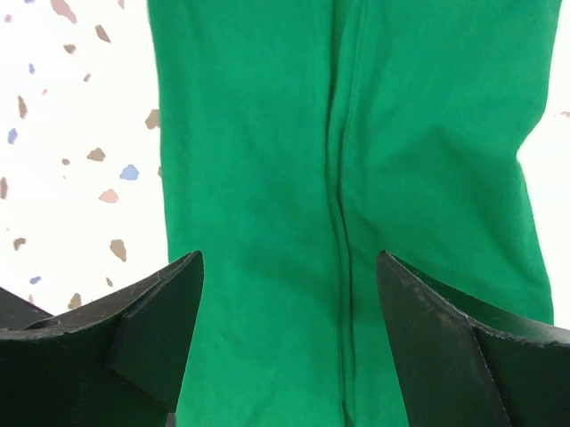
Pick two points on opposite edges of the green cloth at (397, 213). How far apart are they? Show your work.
Physical size ≈ 20.3 cm
Endpoints: (166, 213), (531, 213)
Apparent size = 531 - 166 = 365 px
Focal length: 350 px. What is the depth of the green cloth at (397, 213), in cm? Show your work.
Depth = focal length × physical size / apparent size = 350 × 20.3 / 365 = 19.5 cm
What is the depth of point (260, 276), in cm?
20.7
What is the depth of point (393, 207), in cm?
17.8
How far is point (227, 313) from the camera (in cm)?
21.9
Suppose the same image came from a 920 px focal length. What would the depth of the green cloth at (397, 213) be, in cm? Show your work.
Depth = focal length × physical size / apparent size = 920 × 20.3 / 365 = 51.2 cm
